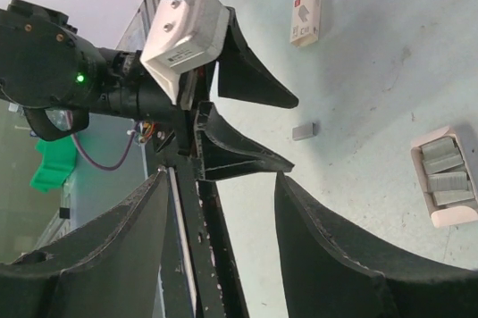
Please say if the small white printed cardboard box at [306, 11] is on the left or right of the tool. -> right
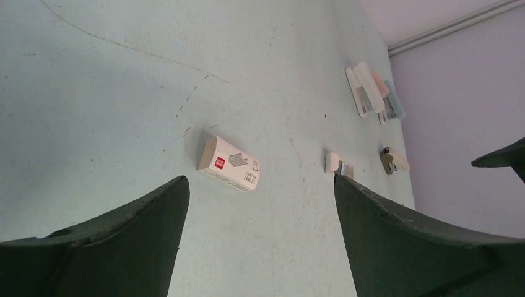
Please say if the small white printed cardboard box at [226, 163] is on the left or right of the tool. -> left
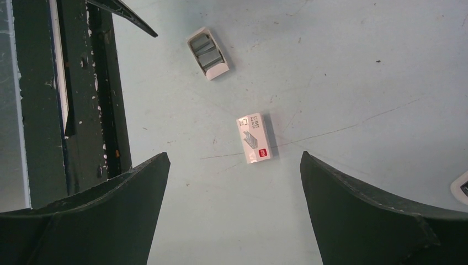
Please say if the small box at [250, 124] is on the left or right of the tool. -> right
